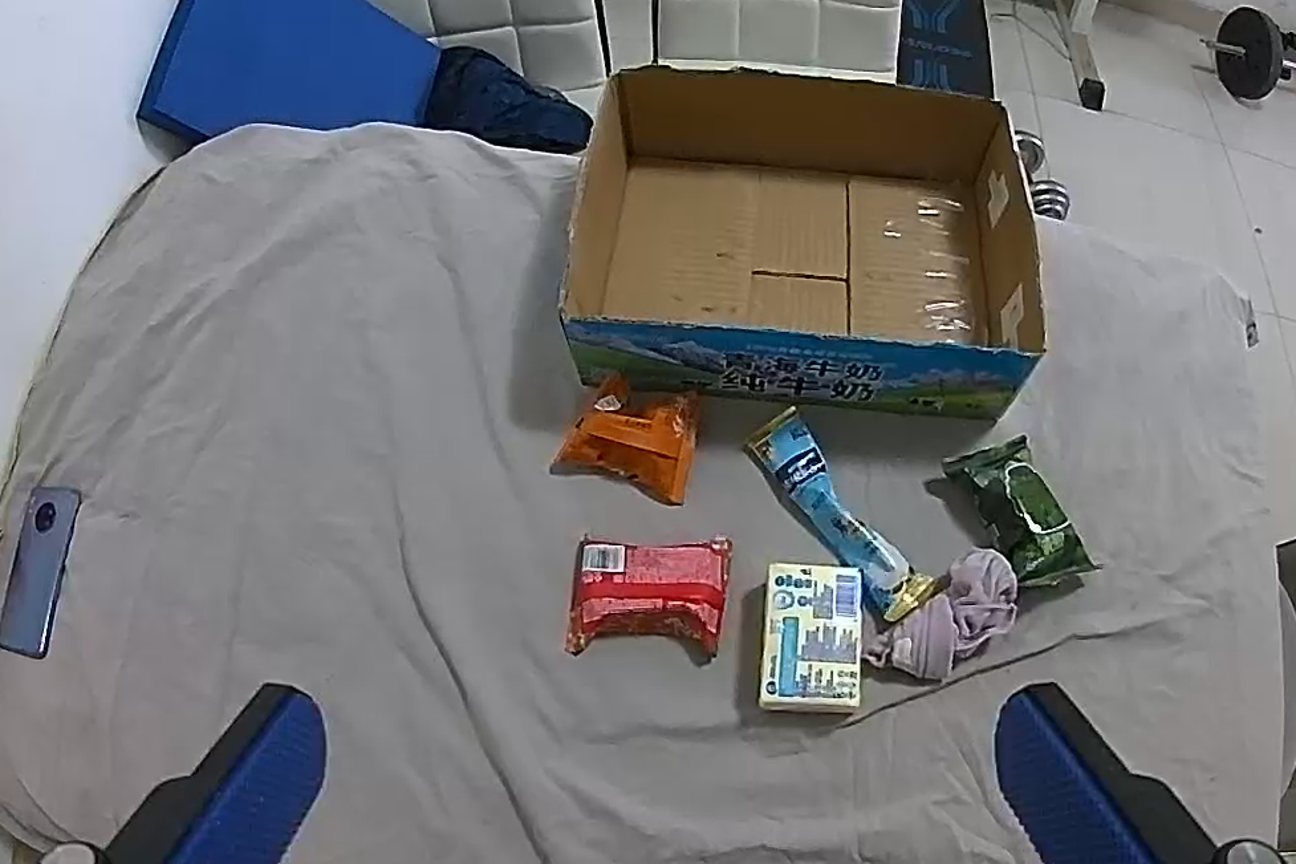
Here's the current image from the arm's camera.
**If I poke the green packet seen at (1018, 511) on its left side, will it slide toward the centre of the photo?
A. no
B. yes**
A

**If the blue phone seen at (40, 572) is the target, which direction of camera turn would worsen the aim, right or left?
A. right
B. left**
A

**Which side edge of the image, right or left, would the pale purple cloth seen at (957, 612) reach if pushed sideways along the longest route out?
A. left
B. right**
A

**If something struck the grey cloth seen at (334, 396) on its right as seen in the photo, would the grey cloth seen at (334, 396) move toward the middle or the edge of the frame?
A. the edge
B. the middle**
A

**In image coordinates where x increases rightward, what sign, positive or negative, does the horizontal displacement from the green packet seen at (1018, 511) to the blue phone seen at (40, 572) have?
A. negative
B. positive**
A

